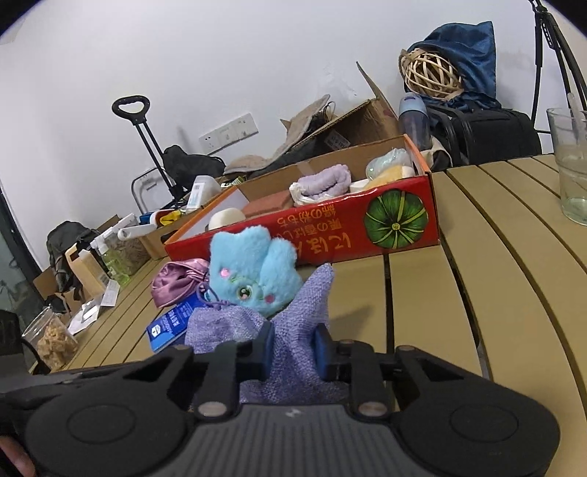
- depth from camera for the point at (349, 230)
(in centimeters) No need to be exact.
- Depth: 25cm.
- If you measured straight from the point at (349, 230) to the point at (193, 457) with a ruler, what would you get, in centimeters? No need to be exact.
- Just about 23cm.
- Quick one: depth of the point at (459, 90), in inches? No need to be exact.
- Its depth is about 22in.
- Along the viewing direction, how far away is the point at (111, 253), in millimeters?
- It's roughly 525mm from the lens.
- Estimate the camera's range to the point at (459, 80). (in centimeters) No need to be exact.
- Looks like 54cm.
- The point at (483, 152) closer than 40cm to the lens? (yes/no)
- No
